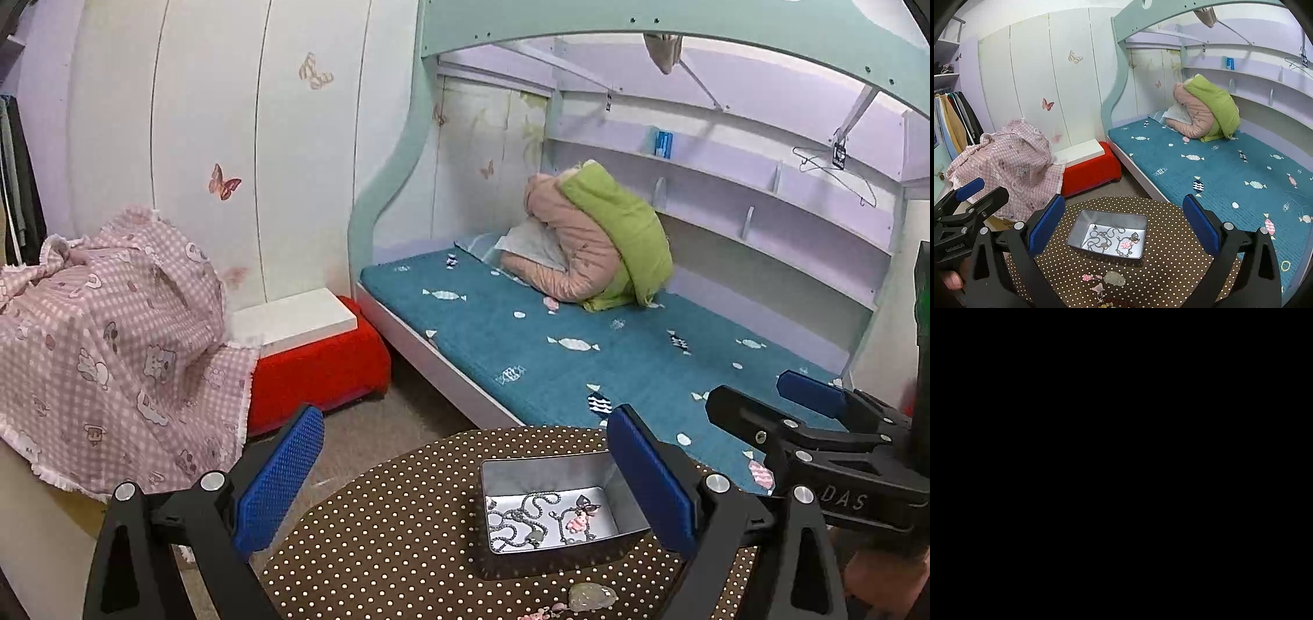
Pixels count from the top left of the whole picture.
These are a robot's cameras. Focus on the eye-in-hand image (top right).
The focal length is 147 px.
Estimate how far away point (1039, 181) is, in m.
1.043
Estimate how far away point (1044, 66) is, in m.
1.017
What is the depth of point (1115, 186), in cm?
144.6
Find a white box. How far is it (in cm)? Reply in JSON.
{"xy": [1081, 151], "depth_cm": 134.1}
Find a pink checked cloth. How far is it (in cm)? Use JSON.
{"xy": [1012, 161], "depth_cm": 68.8}
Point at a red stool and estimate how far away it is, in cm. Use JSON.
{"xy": [1090, 171], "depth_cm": 128.3}
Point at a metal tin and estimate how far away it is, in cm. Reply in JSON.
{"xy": [1075, 233], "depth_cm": 26.2}
